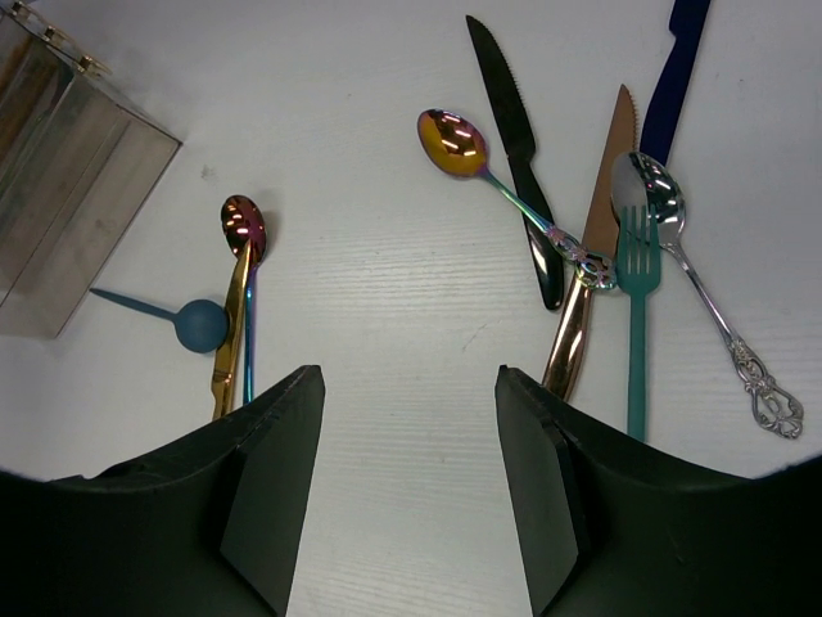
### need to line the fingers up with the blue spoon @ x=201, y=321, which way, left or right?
left

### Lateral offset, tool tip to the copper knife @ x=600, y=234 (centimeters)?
10.9 centimeters right

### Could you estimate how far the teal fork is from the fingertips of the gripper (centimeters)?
18.6 centimeters

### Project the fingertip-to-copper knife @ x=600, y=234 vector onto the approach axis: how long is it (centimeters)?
13.8 centimeters

